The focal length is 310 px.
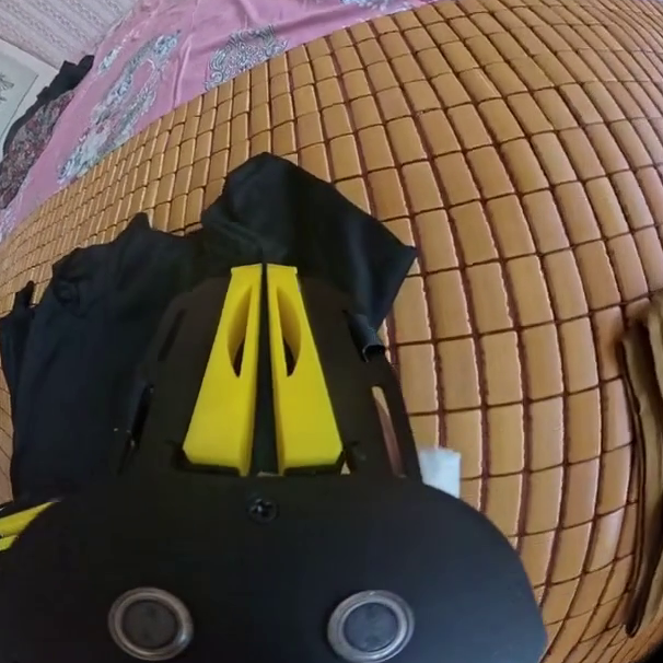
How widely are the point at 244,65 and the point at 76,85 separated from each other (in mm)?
946

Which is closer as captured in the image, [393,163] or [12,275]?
[393,163]

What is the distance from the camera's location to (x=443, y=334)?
184 millimetres

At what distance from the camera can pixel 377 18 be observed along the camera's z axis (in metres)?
0.221

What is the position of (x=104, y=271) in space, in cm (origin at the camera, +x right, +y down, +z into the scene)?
(-25.5, -5.8, 27.8)

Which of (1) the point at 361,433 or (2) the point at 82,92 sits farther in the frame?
(2) the point at 82,92

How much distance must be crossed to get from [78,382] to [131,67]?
69.1 centimetres

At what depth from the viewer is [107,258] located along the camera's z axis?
0.278m

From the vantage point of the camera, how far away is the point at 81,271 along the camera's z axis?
0.292m

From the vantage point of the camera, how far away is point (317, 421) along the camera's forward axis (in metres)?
0.070

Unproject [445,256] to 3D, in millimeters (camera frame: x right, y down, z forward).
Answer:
(74, -44, 187)

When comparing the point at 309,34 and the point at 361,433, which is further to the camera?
the point at 309,34

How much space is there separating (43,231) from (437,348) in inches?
27.41

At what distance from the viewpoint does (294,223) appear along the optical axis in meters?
0.207

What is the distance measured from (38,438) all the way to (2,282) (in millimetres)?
518

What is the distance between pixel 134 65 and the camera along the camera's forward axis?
0.413m

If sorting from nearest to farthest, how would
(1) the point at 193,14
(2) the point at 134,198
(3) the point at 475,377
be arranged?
(3) the point at 475,377, (2) the point at 134,198, (1) the point at 193,14

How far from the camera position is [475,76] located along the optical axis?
185 mm

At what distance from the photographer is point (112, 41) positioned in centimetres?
54.9

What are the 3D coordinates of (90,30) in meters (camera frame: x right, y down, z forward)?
(-1.107, -1.421, 0.661)

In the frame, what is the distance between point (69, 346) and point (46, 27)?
1787 mm

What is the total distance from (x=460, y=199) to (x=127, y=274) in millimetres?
305

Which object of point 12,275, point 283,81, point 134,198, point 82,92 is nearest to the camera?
point 283,81
